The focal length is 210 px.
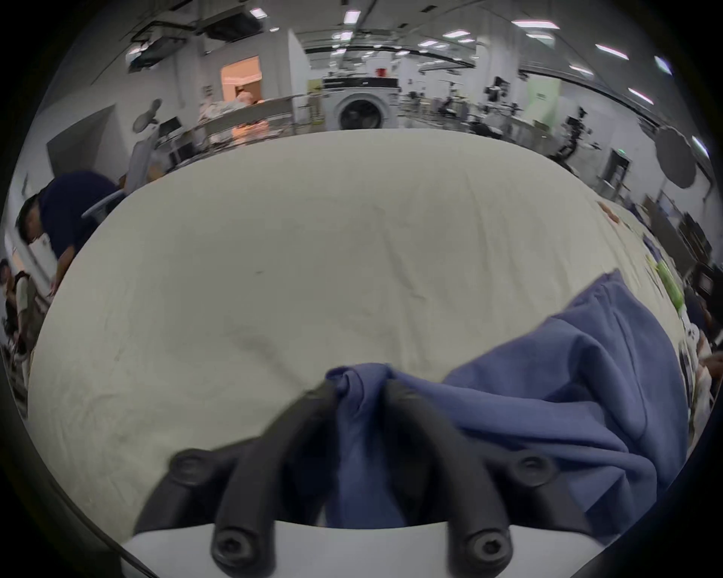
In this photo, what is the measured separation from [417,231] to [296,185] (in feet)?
0.607

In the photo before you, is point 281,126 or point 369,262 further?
point 281,126

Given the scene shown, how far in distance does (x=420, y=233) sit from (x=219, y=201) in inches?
11.62

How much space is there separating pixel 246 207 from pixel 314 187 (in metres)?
0.094

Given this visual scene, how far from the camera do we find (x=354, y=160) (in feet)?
1.090

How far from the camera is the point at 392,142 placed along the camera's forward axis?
0.427 m

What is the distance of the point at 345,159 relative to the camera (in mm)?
338

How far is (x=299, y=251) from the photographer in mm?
184

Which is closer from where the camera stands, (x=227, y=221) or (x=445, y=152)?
(x=227, y=221)

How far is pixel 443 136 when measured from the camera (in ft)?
1.749

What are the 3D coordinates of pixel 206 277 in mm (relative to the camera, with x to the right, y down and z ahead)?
(-149, -12, 169)

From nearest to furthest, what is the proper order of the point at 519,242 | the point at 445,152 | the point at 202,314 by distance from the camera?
the point at 202,314
the point at 519,242
the point at 445,152

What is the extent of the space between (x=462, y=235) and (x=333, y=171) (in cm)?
21.9

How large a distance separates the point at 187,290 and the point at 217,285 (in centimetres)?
3.8

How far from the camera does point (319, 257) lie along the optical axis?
0.180 m

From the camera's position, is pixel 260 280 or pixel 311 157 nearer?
pixel 260 280

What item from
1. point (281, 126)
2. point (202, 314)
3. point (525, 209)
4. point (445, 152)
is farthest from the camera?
point (281, 126)

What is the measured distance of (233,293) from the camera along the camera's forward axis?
15.8 centimetres

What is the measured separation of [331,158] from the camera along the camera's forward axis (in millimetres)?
347

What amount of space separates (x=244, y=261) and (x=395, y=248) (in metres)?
0.139

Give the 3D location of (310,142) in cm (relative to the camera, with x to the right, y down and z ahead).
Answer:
(-13.7, -38.8, 46.5)

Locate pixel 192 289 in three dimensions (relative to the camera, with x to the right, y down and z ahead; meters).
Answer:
(-0.161, 0.000, 0.162)

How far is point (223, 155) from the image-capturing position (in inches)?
19.83
